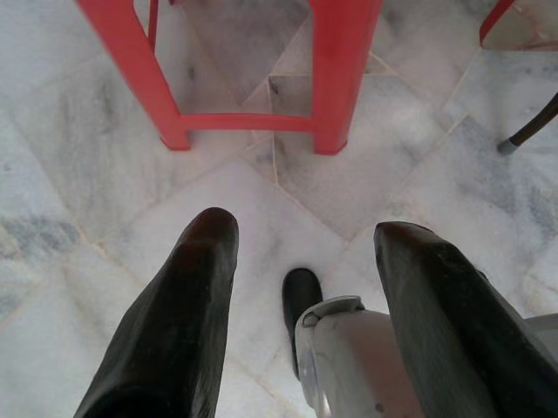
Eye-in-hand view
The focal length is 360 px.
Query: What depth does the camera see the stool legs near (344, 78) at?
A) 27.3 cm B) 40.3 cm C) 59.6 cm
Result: B
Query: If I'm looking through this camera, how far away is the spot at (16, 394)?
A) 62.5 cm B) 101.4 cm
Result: A
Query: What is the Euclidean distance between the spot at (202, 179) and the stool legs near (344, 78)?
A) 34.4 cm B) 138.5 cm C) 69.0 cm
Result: A
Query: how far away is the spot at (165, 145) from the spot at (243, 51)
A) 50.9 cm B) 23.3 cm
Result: B
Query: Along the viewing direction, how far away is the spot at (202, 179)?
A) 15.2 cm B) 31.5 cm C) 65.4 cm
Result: C
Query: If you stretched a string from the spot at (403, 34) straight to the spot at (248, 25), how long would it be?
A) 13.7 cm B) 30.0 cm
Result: B
